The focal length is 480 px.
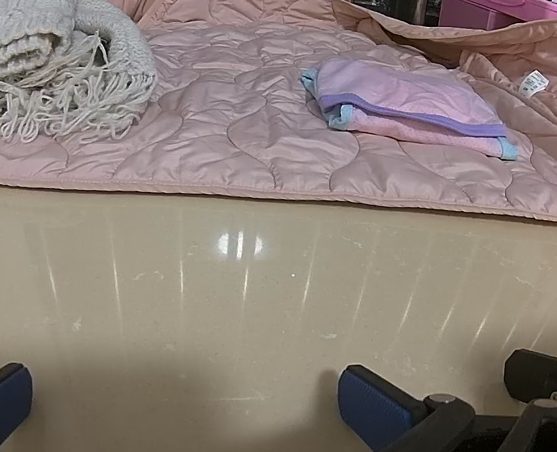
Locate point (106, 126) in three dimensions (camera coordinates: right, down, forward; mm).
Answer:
(-107, -64, 286)

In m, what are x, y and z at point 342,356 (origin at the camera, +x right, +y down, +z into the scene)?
(0.025, 0.048, 0.173)

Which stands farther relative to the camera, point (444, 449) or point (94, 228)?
point (94, 228)

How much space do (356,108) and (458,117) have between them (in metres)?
0.09

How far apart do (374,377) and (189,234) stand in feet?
0.41

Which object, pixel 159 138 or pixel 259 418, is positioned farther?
pixel 159 138

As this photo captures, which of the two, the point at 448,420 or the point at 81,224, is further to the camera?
the point at 81,224

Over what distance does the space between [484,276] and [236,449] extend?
0.504 feet

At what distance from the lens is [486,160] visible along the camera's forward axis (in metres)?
0.34

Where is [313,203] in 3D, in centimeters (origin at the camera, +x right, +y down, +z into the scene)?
(1.9, -1.2, 26.1)

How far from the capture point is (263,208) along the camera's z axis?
0.823 feet

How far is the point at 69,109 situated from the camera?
287 millimetres

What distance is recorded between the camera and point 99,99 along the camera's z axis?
0.965 ft

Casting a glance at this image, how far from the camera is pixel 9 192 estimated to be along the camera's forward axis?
241mm

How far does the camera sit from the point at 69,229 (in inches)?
8.60

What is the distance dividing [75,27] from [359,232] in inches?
10.53

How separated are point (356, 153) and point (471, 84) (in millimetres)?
290

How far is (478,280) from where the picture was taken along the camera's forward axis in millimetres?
224

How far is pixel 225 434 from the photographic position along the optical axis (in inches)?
5.49

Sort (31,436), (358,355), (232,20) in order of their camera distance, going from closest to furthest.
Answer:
1. (31,436)
2. (358,355)
3. (232,20)

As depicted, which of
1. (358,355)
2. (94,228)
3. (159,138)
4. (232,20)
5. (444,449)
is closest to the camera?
(444,449)

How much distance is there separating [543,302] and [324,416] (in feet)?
0.46

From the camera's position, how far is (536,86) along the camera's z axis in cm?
43.3
